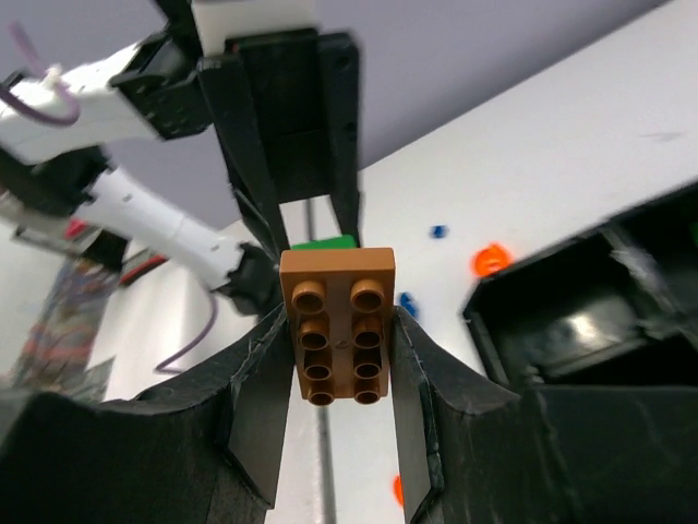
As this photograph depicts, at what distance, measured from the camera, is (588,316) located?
1.508 feet

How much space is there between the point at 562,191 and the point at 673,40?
28.7cm

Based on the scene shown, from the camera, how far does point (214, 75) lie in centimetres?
19.5

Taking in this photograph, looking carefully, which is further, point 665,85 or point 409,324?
point 665,85

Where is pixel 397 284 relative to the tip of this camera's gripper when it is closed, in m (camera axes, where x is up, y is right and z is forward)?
(-0.017, 0.064, 0.474)

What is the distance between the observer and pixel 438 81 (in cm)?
75.0

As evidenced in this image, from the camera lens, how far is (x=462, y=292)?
56.0 centimetres

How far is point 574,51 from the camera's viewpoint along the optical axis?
0.736m

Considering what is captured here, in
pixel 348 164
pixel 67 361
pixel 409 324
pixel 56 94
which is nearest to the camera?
pixel 409 324

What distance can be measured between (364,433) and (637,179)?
0.455m

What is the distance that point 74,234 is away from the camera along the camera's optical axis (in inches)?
61.10

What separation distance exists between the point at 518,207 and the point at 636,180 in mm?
140

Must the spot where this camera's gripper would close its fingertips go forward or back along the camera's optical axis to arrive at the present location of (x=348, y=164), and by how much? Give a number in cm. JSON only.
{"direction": "forward", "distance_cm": 7.4}

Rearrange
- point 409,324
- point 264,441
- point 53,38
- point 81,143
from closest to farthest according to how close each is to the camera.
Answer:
1. point 264,441
2. point 409,324
3. point 81,143
4. point 53,38

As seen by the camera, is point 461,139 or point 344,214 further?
point 461,139

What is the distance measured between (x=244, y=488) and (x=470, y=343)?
465 millimetres

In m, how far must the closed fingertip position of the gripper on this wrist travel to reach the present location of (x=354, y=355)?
0.016

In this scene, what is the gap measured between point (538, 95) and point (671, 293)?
1.444 feet

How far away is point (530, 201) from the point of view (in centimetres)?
58.2

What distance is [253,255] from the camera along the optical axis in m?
0.601

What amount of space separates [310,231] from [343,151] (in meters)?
0.566

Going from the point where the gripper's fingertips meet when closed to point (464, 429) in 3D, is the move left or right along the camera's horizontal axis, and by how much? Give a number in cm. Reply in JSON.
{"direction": "right", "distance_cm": 1.7}

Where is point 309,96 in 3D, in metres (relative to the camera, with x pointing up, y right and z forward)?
(0.086, -0.025, 0.226)

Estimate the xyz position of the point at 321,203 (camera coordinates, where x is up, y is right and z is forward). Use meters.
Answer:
(0.109, -0.070, 0.830)

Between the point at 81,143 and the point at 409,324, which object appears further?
the point at 81,143

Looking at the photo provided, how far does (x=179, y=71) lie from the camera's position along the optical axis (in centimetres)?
29.4

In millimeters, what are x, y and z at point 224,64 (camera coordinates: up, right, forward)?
(89, -61, 195)
